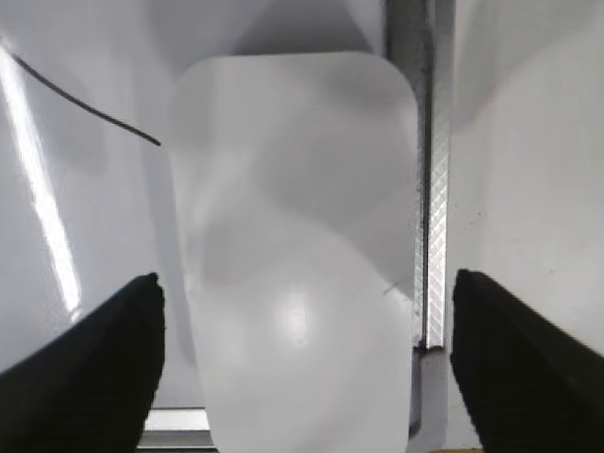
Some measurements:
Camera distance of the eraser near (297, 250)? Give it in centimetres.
That's 13.8 centimetres.
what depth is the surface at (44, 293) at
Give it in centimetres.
I'd say 19.0 centimetres.
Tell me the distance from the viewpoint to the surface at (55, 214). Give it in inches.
6.9 inches.
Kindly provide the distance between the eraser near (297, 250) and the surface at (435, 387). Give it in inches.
I'd say 3.4 inches.
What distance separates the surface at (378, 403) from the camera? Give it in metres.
The surface at (378, 403) sits about 0.159 metres away.
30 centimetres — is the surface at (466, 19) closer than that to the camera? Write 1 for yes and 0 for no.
1
